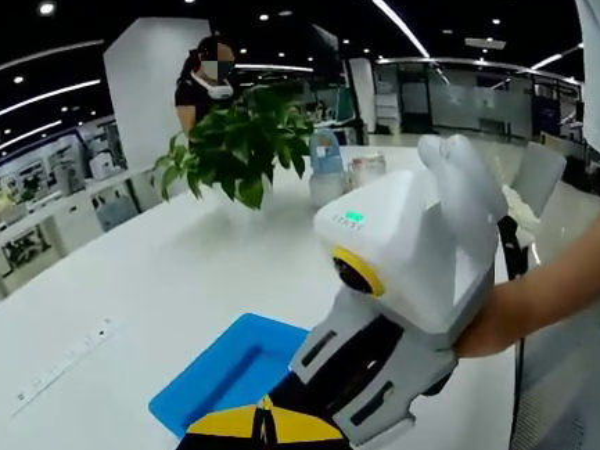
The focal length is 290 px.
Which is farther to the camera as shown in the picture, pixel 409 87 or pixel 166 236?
pixel 409 87

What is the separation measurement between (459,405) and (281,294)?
1.018 feet

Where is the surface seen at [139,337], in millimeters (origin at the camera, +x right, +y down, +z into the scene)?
(-251, 172, 383)

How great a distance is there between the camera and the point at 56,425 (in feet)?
0.69

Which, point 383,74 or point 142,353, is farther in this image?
point 383,74

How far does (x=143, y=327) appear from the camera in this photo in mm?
404

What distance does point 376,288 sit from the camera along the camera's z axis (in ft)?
0.37

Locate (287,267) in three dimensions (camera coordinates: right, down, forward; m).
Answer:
(-0.022, 0.078, 0.525)

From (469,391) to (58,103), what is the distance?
5.58m

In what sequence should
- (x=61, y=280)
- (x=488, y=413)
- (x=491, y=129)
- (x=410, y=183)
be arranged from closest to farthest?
(x=410, y=183) → (x=488, y=413) → (x=61, y=280) → (x=491, y=129)

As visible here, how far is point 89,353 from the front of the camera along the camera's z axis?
0.34 meters

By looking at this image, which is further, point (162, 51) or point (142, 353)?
point (162, 51)

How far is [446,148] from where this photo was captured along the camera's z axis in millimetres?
112

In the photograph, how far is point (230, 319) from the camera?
0.41 metres

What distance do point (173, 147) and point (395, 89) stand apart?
598.6 cm

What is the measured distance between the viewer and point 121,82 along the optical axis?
2644 mm

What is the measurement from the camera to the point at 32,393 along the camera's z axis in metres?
0.25

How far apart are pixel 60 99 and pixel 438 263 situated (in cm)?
549.6

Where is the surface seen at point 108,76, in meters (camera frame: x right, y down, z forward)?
(-2.220, -1.917, 2.668)

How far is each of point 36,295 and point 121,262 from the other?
28.8 centimetres

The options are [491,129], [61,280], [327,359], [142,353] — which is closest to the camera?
[327,359]

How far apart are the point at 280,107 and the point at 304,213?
277mm

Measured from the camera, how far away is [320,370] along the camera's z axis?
0.15m
